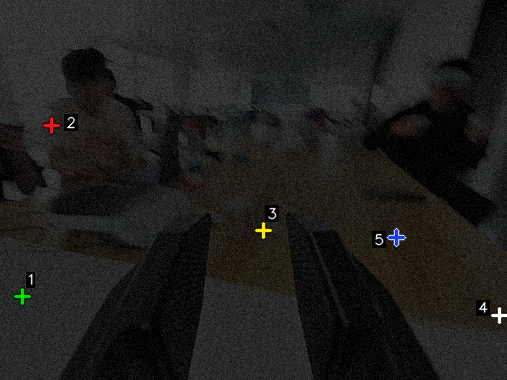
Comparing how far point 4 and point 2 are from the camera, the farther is point 2.
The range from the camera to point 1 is 13.9 inches.
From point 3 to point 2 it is 36.7 inches.
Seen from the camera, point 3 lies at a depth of 21.4 inches.
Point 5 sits 20.9 inches from the camera.
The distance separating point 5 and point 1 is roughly 27.0 inches.
